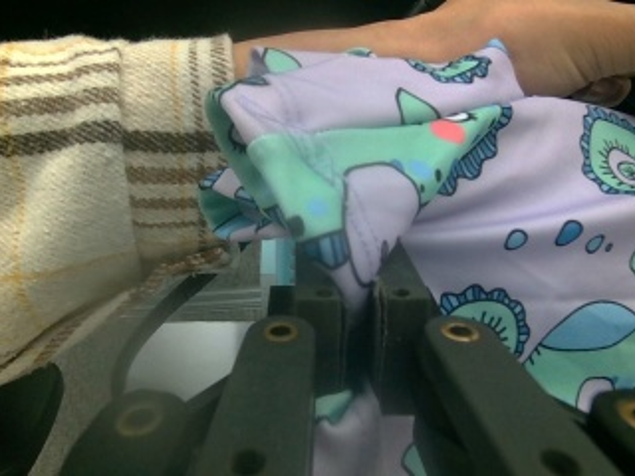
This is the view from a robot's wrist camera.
Calculate the distance from the spot at pixel (288,324) to the plaid sleeve at (14,199).
1: 13.0 centimetres
2: 18.6 centimetres
3: 9.1 centimetres
4: 6.4 centimetres

1

Guess how far the plaid sleeve at (14,199) is from the lens.
1: 25.4 centimetres
2: 14.9 centimetres

2

What's the distance between the spot at pixel (338,264) and the spot at pixel (415,367)?

2.5 centimetres.

Range to the spot at pixel (415,367)?
1: 17.6 centimetres
2: 3.7 centimetres
3: 8.1 centimetres
4: 38.2 centimetres

3

The spot at pixel (469,179) vs the spot at pixel (376,338): is the first one nearer the camera?
1: No
2: Yes

1

What is the depth value of the spot at pixel (143,114)?
1: 15.5 centimetres
2: 67.1 centimetres
3: 32.3 centimetres

1

